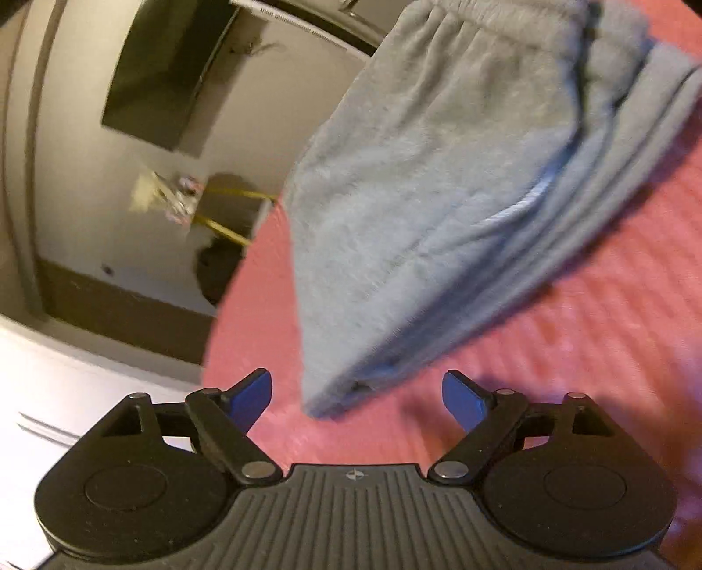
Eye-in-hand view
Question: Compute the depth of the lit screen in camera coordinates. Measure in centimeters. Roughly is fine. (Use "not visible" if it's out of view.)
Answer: not visible

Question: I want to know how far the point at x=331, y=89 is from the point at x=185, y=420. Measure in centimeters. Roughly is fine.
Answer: 188 cm

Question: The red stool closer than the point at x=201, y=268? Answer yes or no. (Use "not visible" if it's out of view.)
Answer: not visible

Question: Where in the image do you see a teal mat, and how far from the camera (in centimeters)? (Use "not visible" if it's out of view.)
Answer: not visible

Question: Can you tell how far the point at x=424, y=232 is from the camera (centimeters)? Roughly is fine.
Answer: 16 cm

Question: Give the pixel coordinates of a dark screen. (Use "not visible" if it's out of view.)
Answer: x=166, y=74

